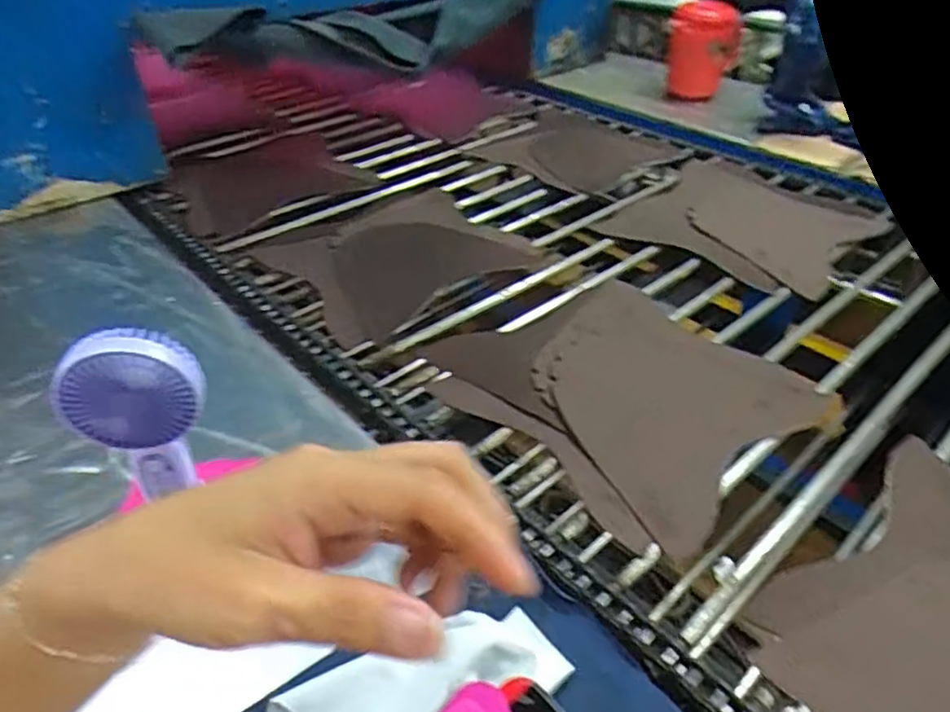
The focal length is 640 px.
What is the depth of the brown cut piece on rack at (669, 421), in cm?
64.4
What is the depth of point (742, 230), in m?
0.92
